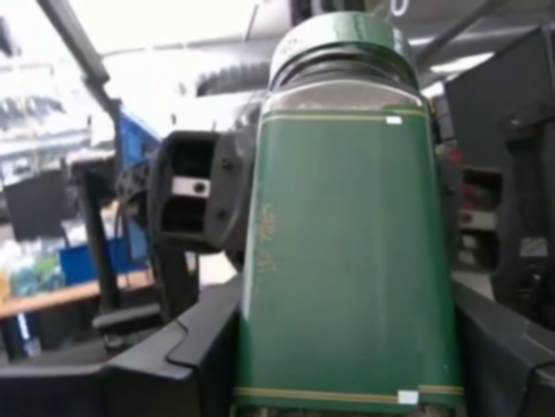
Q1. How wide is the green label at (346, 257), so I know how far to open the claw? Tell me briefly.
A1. Around 42 millimetres, I'd say.

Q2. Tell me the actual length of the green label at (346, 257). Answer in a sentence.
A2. That's around 66 millimetres.

